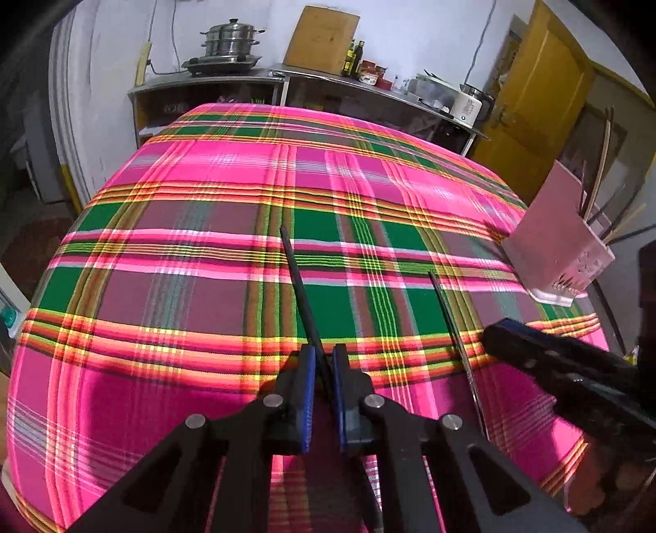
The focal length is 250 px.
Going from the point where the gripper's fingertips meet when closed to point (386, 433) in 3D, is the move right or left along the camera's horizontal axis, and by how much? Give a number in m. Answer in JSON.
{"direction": "right", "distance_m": 0.019}

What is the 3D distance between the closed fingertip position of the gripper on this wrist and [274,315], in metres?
0.035

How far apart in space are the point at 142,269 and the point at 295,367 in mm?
120

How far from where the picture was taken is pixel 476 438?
5.4 centimetres

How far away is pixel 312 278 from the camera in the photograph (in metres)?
0.161

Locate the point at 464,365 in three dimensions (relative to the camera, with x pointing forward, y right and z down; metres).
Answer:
(0.148, 0.095, 0.054)

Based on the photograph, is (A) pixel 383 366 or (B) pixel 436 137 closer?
(A) pixel 383 366

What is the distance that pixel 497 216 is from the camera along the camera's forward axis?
316 mm

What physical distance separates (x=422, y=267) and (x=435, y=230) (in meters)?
0.066

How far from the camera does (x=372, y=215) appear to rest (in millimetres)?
221

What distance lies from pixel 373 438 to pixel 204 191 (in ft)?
0.704

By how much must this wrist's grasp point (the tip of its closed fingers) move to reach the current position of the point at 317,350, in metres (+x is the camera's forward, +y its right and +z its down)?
(0.001, -0.004, -0.001)

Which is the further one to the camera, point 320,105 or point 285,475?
point 320,105

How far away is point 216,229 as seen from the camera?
0.167 meters

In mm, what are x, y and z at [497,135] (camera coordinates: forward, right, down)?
(1067, 1060, -928)

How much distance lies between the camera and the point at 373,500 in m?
0.089

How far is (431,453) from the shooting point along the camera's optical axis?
6.4 cm

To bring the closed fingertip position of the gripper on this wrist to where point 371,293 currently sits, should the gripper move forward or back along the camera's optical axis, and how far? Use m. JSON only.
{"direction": "forward", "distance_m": 0.035}

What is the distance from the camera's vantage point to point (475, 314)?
0.583 feet

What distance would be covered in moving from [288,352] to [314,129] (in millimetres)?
353

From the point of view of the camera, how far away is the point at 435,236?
0.225 meters

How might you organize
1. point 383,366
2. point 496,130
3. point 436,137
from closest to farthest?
point 383,366 < point 496,130 < point 436,137

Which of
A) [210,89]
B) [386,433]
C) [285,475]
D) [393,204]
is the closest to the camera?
[386,433]

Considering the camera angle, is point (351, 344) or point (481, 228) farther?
point (481, 228)

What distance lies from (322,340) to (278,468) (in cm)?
7.3

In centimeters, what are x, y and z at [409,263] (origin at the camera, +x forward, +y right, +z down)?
(19.3, 6.7, -1.9)

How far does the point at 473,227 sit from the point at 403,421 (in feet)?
0.894
